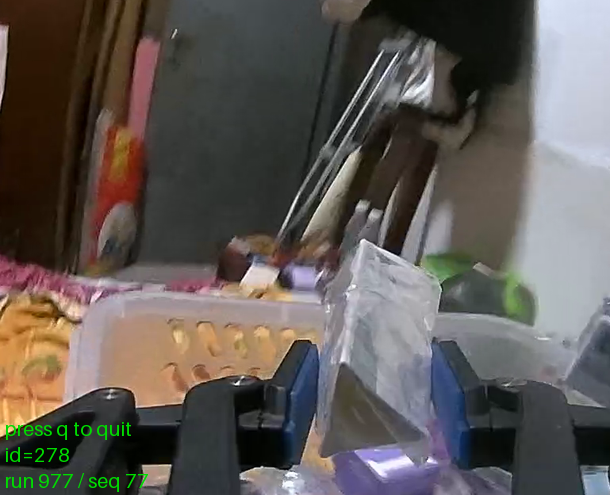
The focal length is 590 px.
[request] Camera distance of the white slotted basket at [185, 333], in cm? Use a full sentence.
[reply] The picture puts the white slotted basket at [185, 333] at a depth of 32 centimeters.
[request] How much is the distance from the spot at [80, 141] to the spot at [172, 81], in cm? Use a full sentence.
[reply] The 3D distance between the spot at [80, 141] and the spot at [172, 81] comes to 48 centimeters.
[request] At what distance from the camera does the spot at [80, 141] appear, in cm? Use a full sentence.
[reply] From the lens, the spot at [80, 141] is about 228 centimeters away.
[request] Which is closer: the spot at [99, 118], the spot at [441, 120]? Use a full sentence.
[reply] Between the spot at [99, 118] and the spot at [441, 120], the lens is nearest to the spot at [441, 120].
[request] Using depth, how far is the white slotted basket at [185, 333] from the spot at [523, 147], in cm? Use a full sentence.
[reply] The actual distance between the white slotted basket at [185, 333] and the spot at [523, 147] is close to 107 centimeters.
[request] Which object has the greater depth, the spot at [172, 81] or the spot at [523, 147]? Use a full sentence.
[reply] As for the spot at [172, 81] and the spot at [523, 147], the farther away is the spot at [172, 81].
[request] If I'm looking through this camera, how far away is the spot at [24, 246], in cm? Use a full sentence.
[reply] From the lens, the spot at [24, 246] is about 217 centimeters away.
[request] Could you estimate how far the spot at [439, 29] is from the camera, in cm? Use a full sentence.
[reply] Looking through the camera, the spot at [439, 29] is about 114 centimeters away.
